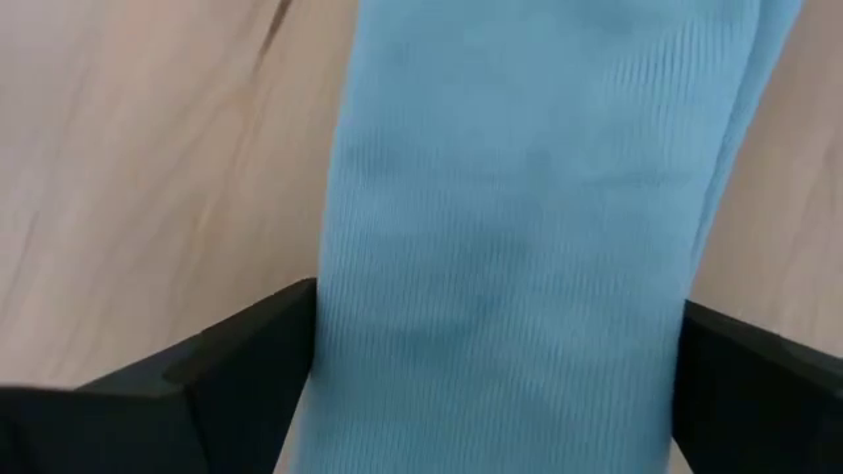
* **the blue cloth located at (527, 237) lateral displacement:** 1.3 centimeters to the right
